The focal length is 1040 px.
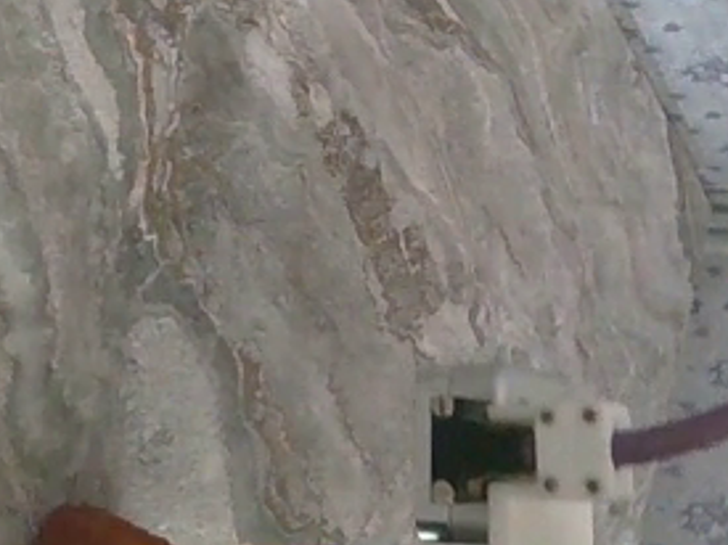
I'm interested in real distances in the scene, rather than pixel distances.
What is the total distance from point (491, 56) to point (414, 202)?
9.4 cm

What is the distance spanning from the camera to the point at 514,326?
0.545 m

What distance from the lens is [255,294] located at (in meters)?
0.363

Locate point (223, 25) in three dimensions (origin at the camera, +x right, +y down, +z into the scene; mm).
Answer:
(-46, -81, 335)

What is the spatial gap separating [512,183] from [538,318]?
0.083 m

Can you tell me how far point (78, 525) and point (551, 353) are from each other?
1.163 feet

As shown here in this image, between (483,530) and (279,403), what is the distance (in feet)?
0.528

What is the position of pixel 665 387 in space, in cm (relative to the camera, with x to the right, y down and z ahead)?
(21.8, 8.3, 76.7)

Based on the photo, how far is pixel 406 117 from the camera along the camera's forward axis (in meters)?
0.435

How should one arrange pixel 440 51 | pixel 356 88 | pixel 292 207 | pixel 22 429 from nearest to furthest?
pixel 22 429, pixel 292 207, pixel 356 88, pixel 440 51

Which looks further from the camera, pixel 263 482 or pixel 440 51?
pixel 440 51

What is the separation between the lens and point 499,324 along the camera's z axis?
526 mm

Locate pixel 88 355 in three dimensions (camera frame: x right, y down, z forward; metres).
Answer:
(-0.081, 0.024, 0.302)

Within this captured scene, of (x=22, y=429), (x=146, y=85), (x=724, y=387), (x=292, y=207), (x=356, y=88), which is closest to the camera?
(x=22, y=429)

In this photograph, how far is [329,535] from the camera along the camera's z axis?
1.375ft

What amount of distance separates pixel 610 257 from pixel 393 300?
251 mm

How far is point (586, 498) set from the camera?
21.0 centimetres

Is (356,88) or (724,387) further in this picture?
(724,387)

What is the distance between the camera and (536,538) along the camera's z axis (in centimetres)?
22.1

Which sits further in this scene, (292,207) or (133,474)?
(292,207)

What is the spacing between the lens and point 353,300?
41.6 cm

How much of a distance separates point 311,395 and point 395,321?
63 mm

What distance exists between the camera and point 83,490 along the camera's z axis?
0.306 metres
